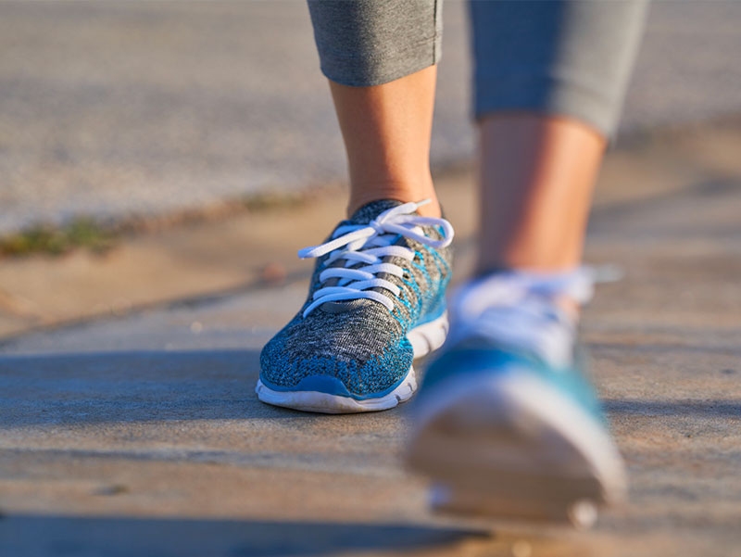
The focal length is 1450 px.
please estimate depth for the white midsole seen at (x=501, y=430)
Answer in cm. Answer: I'd say 69.8 cm.
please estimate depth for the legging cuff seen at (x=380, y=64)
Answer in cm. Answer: I'd say 99.3 cm.
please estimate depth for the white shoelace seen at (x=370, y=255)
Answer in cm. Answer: I'd say 99.8 cm.
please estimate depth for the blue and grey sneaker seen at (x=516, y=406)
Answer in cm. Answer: I'd say 69.7 cm.
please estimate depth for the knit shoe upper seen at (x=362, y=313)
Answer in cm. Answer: I'd say 96.6 cm.
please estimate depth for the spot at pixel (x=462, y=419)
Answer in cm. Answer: I'd say 70.3 cm.
